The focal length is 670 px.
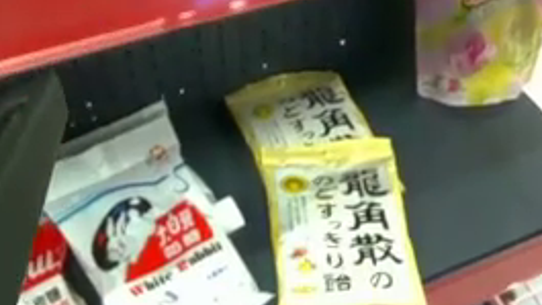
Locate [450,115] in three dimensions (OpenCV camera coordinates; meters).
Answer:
(0.199, -0.040, 0.737)

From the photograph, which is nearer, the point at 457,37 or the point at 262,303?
the point at 262,303

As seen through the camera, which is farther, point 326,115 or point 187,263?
point 326,115

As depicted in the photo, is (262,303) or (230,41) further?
(230,41)

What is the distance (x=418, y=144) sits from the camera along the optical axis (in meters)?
0.710

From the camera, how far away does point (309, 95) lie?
0.731m

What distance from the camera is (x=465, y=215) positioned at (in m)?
0.653

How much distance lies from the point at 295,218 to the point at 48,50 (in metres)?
0.402

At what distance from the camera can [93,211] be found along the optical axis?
594 mm

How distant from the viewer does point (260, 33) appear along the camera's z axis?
707mm

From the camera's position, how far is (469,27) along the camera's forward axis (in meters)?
0.694

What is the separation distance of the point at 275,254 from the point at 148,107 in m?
0.216

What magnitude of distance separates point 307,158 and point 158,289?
200 mm

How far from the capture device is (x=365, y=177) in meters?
0.654

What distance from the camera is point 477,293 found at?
0.637 metres

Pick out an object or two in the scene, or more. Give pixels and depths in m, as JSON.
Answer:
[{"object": "white snack bag", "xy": [144, 252], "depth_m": 0.579}]

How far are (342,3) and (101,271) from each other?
376 millimetres

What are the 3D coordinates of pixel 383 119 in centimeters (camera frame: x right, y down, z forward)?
(12.3, -3.6, 73.1)
